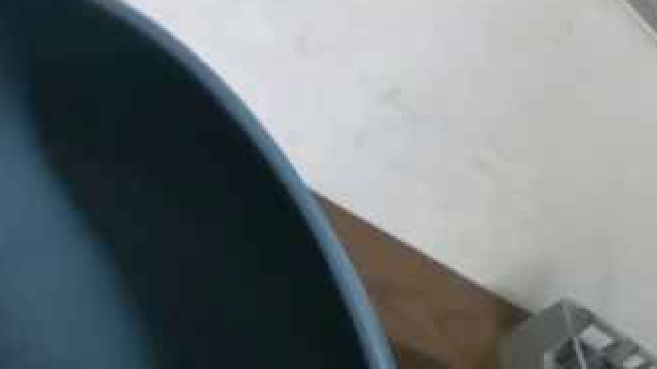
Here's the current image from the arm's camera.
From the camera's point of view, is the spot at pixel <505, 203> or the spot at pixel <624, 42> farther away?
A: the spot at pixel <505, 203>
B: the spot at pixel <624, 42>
A: the spot at pixel <505, 203>
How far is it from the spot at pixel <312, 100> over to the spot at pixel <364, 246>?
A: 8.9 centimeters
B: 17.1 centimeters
B: 17.1 centimeters
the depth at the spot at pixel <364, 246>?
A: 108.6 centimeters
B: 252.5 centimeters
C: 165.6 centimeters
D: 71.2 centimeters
D: 71.2 centimeters
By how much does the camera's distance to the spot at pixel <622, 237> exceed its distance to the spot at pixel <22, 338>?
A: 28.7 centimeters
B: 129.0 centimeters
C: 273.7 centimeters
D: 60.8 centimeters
D: 60.8 centimeters
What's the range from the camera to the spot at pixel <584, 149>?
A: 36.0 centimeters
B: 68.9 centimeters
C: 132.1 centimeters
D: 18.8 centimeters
B: 68.9 centimeters
